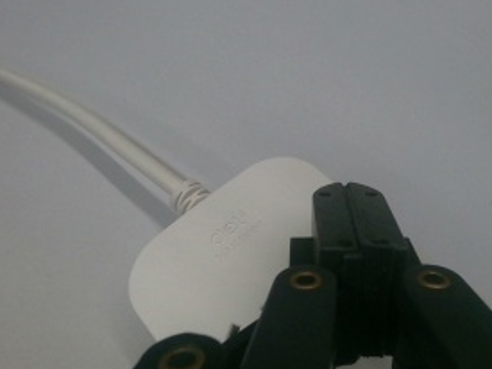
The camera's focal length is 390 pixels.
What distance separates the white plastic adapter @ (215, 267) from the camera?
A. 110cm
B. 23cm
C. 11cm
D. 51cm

C.

